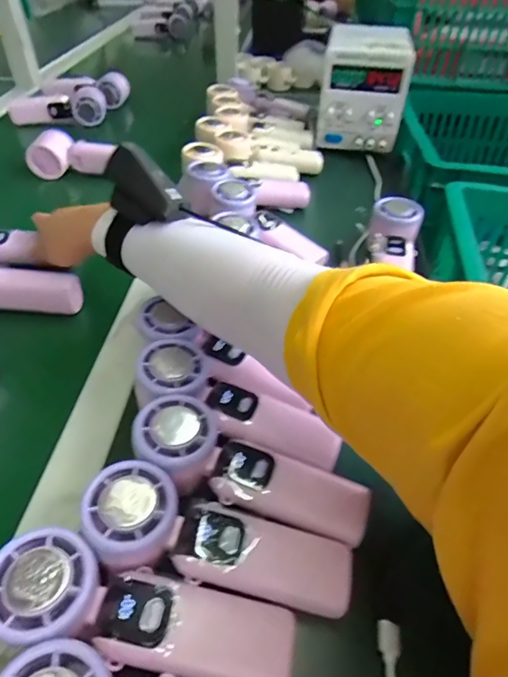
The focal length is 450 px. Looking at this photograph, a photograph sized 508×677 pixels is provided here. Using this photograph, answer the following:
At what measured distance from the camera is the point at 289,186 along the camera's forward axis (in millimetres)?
628

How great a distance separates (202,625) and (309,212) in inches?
20.81

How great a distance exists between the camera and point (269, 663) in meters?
0.240

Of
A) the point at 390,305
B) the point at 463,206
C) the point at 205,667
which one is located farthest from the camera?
the point at 463,206

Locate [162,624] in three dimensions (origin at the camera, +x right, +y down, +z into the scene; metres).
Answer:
(-0.049, 0.153, 0.238)

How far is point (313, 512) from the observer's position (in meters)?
0.296

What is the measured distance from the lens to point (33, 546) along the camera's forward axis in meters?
0.245

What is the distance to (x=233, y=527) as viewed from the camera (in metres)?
0.279

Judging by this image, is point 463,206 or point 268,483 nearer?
point 268,483

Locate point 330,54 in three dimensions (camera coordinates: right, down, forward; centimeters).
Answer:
(12.2, -45.6, 71.5)

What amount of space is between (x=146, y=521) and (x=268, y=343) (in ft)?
0.436

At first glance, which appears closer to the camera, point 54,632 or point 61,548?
point 54,632

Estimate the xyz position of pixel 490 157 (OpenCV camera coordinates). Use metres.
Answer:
(0.552, -0.423, 1.041)

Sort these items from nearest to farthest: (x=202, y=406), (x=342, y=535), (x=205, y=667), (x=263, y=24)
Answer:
(x=205, y=667), (x=342, y=535), (x=202, y=406), (x=263, y=24)

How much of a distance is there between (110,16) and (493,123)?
5.570 ft

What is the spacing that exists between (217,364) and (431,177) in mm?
454

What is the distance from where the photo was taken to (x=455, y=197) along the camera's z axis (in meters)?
0.596

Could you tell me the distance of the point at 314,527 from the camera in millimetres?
291

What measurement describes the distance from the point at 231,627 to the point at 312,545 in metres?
0.068

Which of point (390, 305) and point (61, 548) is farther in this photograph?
point (61, 548)

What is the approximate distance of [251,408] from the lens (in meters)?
0.341

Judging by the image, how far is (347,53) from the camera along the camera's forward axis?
2.255ft

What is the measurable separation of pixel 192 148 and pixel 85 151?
0.560 feet
